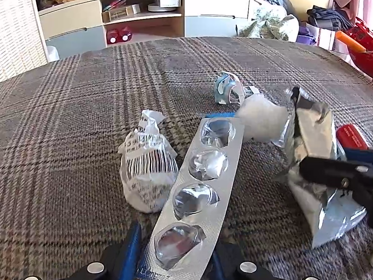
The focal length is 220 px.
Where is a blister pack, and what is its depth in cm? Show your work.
Pixel: (197, 202)
Opposite edges: (171, 191), (224, 214)
Size in pixels = √((224 - 171)² + (214 - 191)²) = 58 px
Real size ≈ 3.0 cm
Depth = focal length · real size / size in pixels = 220 · 3.0 / 58 = 11.4 cm
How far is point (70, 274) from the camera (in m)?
0.107
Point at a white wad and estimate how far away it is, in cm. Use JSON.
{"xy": [261, 116], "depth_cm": 14.4}
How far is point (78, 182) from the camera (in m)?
0.150
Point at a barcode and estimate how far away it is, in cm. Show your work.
Pixel: (147, 166)
Opposite edges: (126, 168), (173, 159)
Size in pixels = √((173 - 126)² + (168 - 159)²) = 48 px
Real size ≈ 3.0 cm
Depth = focal length · real size / size in pixels = 220 · 3.0 / 48 = 13.8 cm
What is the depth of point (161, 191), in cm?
12.8
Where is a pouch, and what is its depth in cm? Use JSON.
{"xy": [314, 141], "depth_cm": 11.6}
